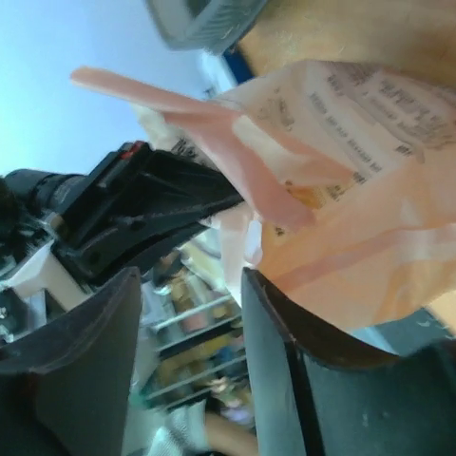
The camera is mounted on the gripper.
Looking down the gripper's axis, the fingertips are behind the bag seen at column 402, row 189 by 59 millimetres.
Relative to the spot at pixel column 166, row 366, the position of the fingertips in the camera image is higher.
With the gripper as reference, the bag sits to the right.
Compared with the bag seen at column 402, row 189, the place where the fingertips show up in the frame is lower.
